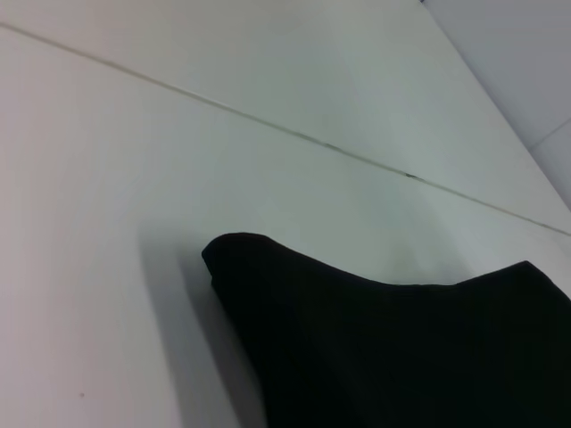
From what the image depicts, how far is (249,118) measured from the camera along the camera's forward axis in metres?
0.359

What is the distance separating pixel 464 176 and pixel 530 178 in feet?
0.826

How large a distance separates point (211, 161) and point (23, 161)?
0.347 ft

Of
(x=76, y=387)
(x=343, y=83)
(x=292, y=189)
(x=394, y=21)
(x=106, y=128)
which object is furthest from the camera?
(x=394, y=21)

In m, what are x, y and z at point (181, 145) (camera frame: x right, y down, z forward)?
(-0.052, -0.038, 0.292)

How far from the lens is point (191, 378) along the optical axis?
0.679ft

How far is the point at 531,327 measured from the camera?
13.15 inches

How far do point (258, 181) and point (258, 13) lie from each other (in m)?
0.224

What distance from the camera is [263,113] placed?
1.231ft

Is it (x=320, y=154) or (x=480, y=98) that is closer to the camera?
(x=320, y=154)

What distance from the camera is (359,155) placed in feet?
1.447

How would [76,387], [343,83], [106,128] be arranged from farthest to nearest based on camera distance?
[343,83] > [106,128] > [76,387]

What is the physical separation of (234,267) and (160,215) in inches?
1.69

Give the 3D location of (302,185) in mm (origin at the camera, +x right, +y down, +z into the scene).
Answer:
(15, -20, 351)

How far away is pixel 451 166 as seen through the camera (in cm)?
58.5

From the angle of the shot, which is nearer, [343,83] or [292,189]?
[292,189]

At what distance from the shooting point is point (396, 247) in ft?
1.268

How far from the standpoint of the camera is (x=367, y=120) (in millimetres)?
500

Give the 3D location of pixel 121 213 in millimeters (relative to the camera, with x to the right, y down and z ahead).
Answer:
(-68, -2, 235)

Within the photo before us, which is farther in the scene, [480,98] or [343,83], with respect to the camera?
[480,98]

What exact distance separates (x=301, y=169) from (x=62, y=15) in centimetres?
16.6

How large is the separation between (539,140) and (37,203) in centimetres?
86.2

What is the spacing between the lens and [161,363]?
20.2cm
